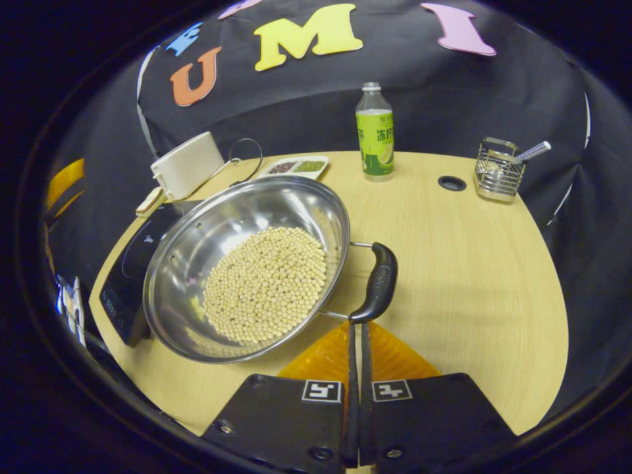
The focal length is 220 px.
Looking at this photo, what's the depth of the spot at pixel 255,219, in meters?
I'd say 0.325 m.
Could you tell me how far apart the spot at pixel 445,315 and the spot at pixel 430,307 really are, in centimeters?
Roughly 2.0 cm.
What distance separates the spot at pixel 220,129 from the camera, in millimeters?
Depth: 656 mm.
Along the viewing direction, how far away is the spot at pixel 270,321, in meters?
0.212 m from the camera.
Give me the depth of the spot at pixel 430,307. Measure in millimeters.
About 191 mm.
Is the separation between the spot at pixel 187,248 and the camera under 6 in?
Nope
